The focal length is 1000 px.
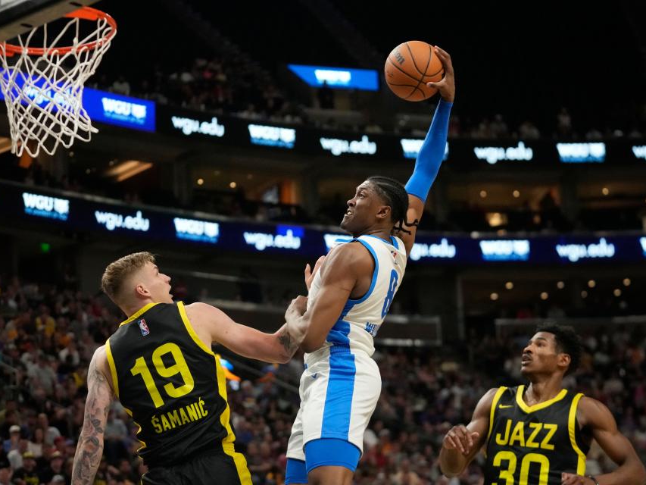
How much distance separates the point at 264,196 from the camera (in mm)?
28949

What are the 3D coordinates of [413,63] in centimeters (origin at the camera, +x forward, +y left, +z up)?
(554, -50, 99)

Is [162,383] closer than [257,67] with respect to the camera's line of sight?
Yes

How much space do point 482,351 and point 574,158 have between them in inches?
283

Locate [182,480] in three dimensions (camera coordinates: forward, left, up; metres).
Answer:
(4.30, 0.61, -1.03)

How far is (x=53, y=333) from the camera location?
48.2 feet

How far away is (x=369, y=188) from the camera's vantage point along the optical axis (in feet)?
15.7

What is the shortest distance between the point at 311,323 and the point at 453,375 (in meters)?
17.2

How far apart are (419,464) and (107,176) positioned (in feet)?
48.2

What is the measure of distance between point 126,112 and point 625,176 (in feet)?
50.4

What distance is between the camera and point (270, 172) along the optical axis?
2776 centimetres

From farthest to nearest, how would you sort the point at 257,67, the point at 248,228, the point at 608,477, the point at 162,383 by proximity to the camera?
the point at 257,67 > the point at 248,228 > the point at 608,477 > the point at 162,383

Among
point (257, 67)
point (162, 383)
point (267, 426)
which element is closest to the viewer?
point (162, 383)

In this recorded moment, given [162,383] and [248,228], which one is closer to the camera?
[162,383]

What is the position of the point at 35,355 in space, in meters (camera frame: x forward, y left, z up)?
(13.33, 3.84, -1.50)

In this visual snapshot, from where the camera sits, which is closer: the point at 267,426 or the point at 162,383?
the point at 162,383

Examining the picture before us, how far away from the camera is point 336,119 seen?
29.1 meters

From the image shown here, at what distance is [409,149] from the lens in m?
26.4

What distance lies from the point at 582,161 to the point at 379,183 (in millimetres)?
24067

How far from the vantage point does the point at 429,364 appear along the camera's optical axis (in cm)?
2210

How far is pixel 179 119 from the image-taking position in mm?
23382

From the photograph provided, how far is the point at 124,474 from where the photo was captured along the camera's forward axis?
35.8 feet

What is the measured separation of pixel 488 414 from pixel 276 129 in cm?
1997
